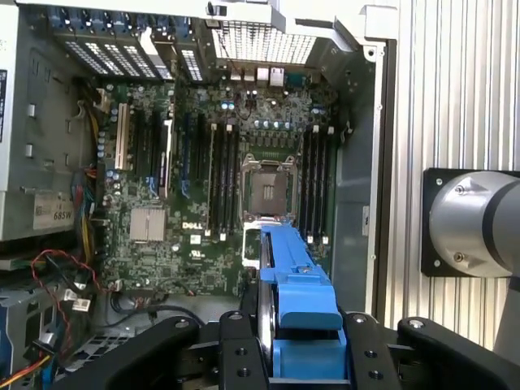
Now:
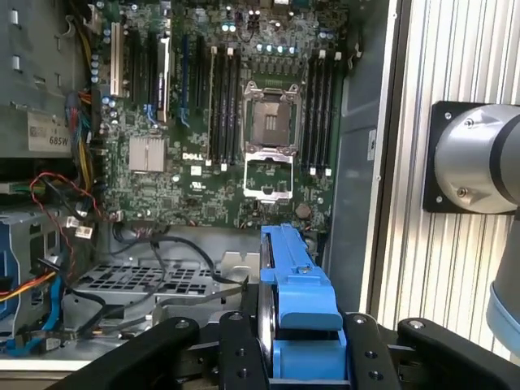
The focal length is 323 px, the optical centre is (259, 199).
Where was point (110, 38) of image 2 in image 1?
[117, 117]
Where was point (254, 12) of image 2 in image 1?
[251, 92]
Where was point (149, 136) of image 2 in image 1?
[150, 206]
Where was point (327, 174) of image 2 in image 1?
[325, 241]
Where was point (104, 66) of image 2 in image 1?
[110, 141]
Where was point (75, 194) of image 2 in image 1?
[75, 267]
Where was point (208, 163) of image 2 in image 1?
[207, 233]
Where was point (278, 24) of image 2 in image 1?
[274, 102]
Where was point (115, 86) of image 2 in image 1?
[120, 160]
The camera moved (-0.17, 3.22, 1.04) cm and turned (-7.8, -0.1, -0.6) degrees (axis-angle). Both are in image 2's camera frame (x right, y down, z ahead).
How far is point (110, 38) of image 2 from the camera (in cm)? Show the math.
Match in image 1: (117, 117)
Lens distortion: small
Corrected for the turn = (117, 117) rotated by (7.8, 0.1, 0.6) degrees = (112, 67)
Shift in y = 67 − 38 = 29 px
Pixels from centre = 67 − 199 = -132 px
Depth = (focal length × move down − pixels from centre × move ahead) ÷ shift = (323 × 3.22 − (-132) × 1.04) ÷ 29 = (1040.06 − (-137.28)) ÷ 29 = 1177.34 ÷ 29 = 40.6 cm
